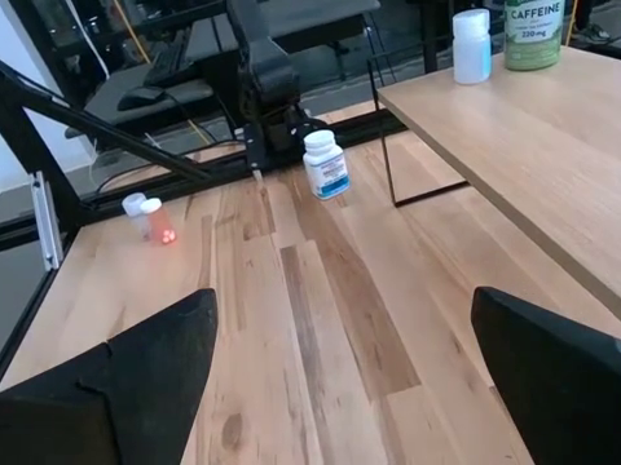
- Ignore everything else; how wide is the white bottle seen at (326, 164)?
A: 5.5 cm B: 9.8 cm
- A: 5.5 cm
- How long is the white bottle seen at (326, 164) in reality?
A: 9.1 cm B: 6.3 cm
- A: 9.1 cm
- Which is the far one, the green-labelled bottle seen at (532, 34) or the white bottle seen at (326, 164)?
A: the white bottle B: the green-labelled bottle
- A: the white bottle
- how far away is the shelf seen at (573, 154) from the white bottle seen at (326, 164)
A: 31.7 cm B: 17.3 cm C: 58.3 cm
- A: 31.7 cm
- Distance of the shelf from the lens?
A: 12.8 cm B: 26.5 cm
- B: 26.5 cm
